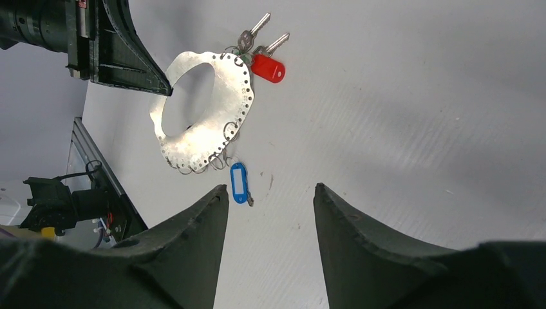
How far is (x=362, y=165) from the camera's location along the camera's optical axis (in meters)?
0.240

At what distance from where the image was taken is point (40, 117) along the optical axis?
707mm

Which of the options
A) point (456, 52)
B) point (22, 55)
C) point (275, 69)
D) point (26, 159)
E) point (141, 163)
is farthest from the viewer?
point (26, 159)

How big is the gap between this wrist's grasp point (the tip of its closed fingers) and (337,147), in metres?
0.124

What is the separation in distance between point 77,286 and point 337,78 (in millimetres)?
249

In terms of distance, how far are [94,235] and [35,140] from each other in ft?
1.065

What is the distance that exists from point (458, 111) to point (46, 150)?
3.101ft

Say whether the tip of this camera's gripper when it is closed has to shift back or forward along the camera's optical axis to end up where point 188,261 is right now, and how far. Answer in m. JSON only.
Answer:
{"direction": "back", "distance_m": 0.070}

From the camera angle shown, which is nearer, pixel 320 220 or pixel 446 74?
pixel 320 220

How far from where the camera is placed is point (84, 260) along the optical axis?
0.133 feet

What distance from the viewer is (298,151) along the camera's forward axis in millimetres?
282

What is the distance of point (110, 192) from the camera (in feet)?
1.916

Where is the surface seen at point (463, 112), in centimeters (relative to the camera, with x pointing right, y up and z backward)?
(13.3, 3.1, -19.3)

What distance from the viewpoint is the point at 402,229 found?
220 millimetres

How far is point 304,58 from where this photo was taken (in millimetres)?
276

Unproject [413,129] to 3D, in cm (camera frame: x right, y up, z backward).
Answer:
(10.8, 2.1, -21.4)

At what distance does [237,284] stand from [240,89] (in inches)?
9.40

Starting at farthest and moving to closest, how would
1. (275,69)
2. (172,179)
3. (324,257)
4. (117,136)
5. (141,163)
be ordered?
(117,136)
(141,163)
(172,179)
(275,69)
(324,257)

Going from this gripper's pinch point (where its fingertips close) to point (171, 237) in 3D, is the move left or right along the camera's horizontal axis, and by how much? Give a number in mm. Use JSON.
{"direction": "left", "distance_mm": 27}

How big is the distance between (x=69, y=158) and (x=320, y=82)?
2.719 feet

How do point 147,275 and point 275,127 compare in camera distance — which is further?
point 275,127

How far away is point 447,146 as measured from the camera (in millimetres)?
199

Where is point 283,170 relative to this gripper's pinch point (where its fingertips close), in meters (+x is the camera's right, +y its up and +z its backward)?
(0.012, 0.003, -0.145)

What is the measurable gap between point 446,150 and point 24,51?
83.6 centimetres

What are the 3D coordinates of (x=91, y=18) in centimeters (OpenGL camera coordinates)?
(-19.0, 14.4, -28.8)

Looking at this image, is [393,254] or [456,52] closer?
[393,254]

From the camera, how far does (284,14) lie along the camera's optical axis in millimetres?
291
